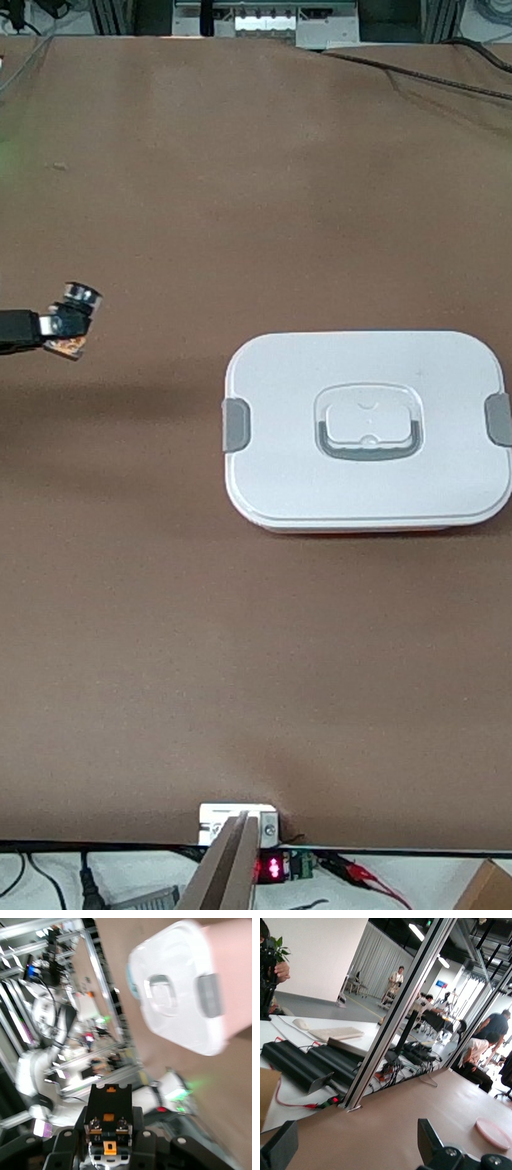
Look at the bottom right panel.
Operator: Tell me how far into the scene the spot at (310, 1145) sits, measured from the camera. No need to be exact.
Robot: The spot at (310, 1145) appears at a camera distance of 0.49 m.
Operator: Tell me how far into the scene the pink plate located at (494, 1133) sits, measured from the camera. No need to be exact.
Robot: The pink plate located at (494, 1133) appears at a camera distance of 0.99 m.
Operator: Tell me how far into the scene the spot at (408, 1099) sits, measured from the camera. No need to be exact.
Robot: The spot at (408, 1099) appears at a camera distance of 0.94 m.
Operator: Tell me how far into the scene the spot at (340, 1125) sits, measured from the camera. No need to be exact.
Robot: The spot at (340, 1125) appears at a camera distance of 0.60 m.
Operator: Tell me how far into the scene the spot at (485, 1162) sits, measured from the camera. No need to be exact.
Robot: The spot at (485, 1162) appears at a camera distance of 0.10 m.
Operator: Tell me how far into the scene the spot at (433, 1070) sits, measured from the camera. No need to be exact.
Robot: The spot at (433, 1070) appears at a camera distance of 1.50 m.
